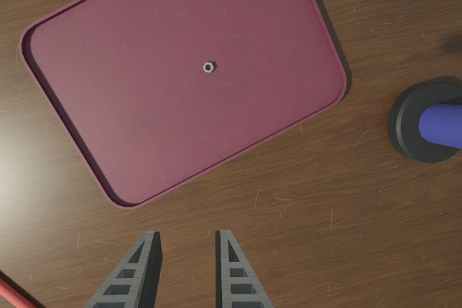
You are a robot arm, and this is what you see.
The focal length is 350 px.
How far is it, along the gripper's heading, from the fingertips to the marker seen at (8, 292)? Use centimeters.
17.2 cm
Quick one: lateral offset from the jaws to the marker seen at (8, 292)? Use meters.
Left: 0.216 m
